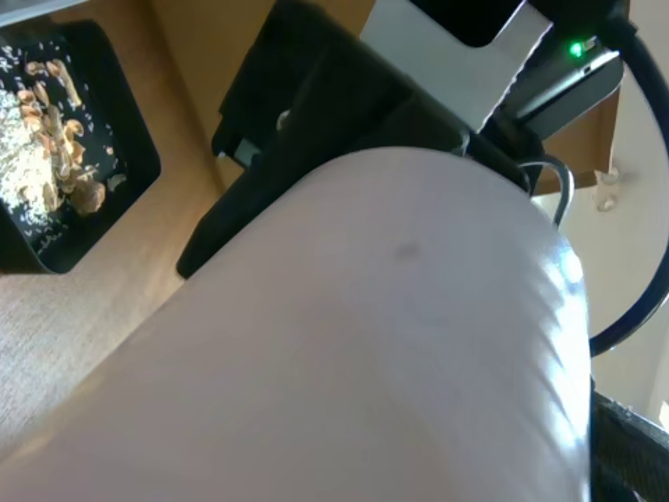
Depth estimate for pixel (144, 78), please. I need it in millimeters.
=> 689
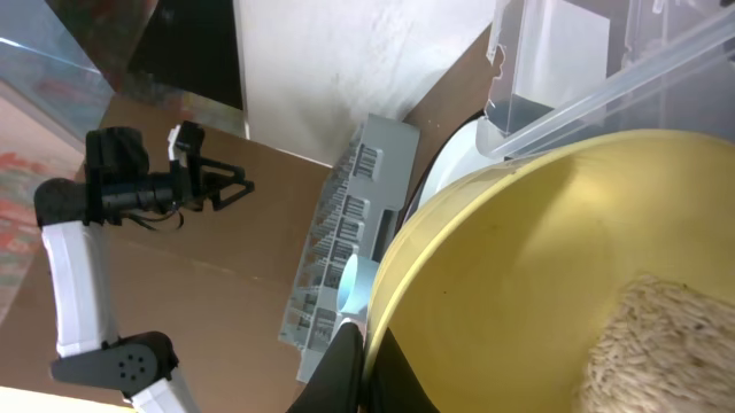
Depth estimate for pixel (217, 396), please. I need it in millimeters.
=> 1028
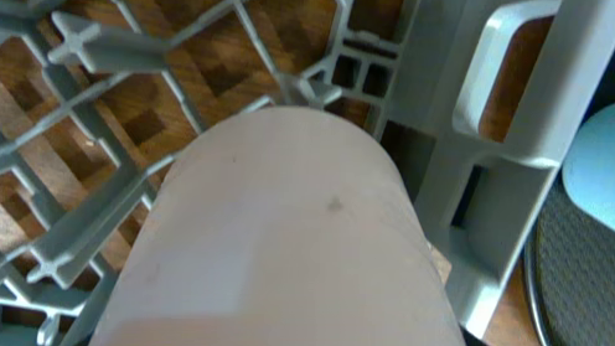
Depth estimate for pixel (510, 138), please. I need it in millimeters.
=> 101
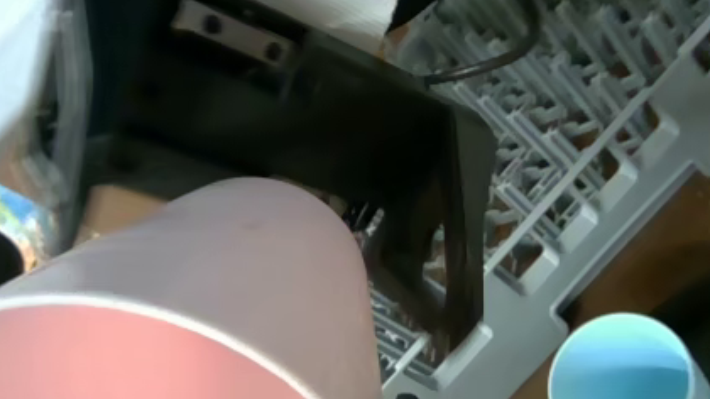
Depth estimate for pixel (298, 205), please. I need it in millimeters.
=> 121
